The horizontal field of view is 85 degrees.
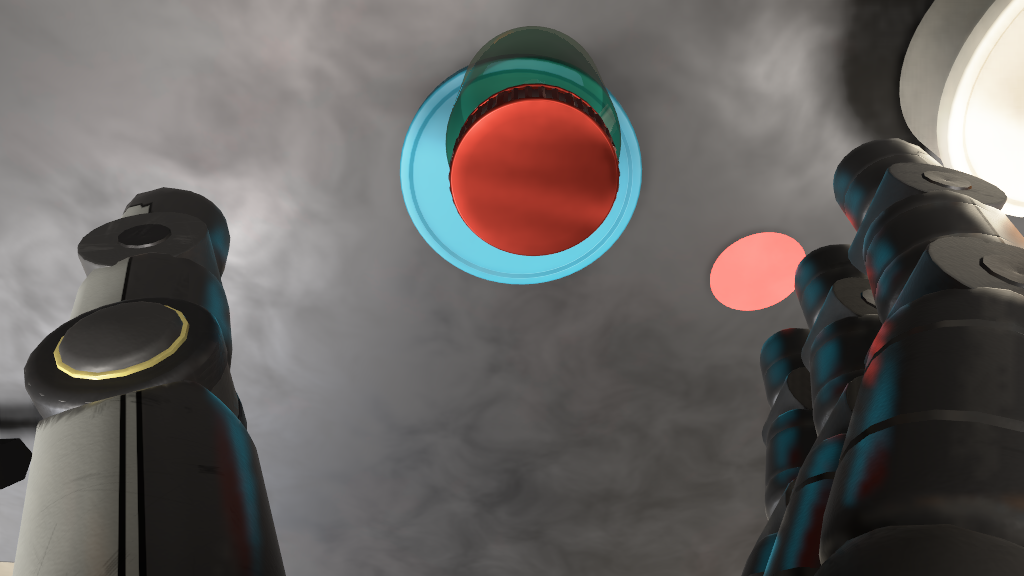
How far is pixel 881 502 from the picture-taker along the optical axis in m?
0.052

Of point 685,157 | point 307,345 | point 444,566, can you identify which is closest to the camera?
point 685,157

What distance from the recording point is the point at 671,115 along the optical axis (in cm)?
28.5

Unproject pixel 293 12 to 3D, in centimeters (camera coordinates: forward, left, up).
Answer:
(26.1, 10.2, 12.9)

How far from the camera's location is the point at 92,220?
12.84 inches

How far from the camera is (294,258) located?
338mm

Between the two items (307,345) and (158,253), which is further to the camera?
(307,345)

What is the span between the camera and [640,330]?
364mm

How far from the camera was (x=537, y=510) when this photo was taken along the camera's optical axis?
47.7 cm

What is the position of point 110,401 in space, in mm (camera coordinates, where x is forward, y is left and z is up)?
(83, 60, -17)

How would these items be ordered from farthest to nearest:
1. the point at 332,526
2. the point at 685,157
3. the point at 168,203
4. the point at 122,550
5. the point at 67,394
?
1. the point at 332,526
2. the point at 685,157
3. the point at 168,203
4. the point at 67,394
5. the point at 122,550

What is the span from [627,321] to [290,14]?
253mm

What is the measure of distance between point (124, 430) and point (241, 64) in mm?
248

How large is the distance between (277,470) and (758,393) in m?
0.376

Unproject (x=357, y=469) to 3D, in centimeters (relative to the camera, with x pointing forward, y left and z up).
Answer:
(45.0, 12.5, -14.6)

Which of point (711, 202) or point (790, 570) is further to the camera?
point (711, 202)

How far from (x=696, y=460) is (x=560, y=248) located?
0.999 ft

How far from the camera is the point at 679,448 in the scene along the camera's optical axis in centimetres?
42.9

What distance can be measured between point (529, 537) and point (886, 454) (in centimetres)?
48.9

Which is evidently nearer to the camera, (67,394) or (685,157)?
(67,394)

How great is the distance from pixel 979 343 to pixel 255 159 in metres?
0.316

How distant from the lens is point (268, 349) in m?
0.380

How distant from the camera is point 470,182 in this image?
0.620ft
